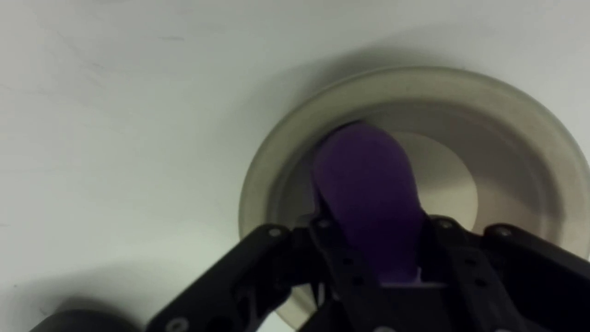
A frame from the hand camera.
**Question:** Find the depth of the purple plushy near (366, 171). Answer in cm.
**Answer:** 13.6 centimetres.

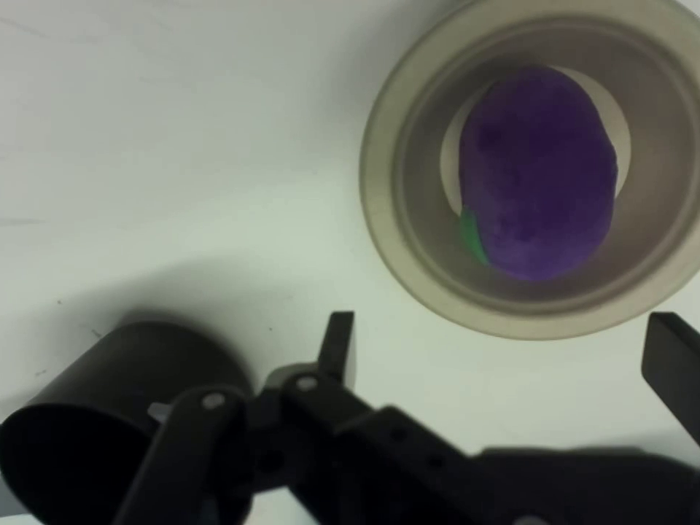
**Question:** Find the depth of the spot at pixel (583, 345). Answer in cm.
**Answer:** 29.3 centimetres.

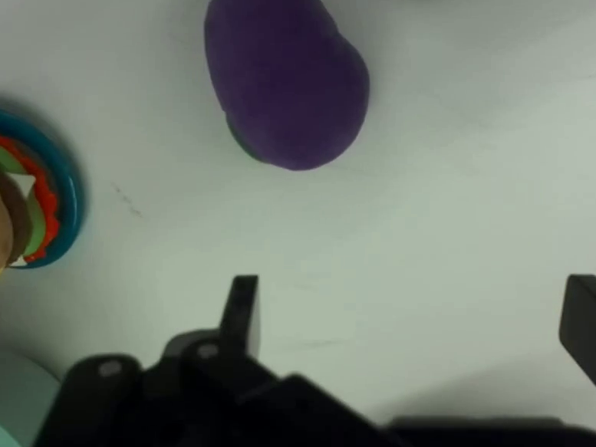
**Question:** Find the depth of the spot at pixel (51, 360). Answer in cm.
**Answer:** 37.6 centimetres.

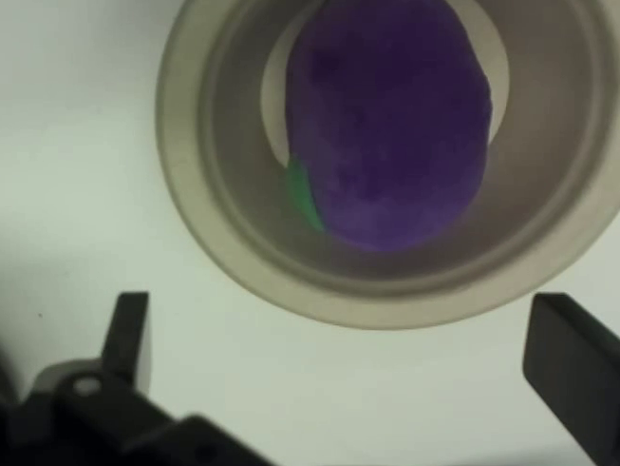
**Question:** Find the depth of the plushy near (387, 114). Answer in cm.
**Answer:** 19.4 centimetres.

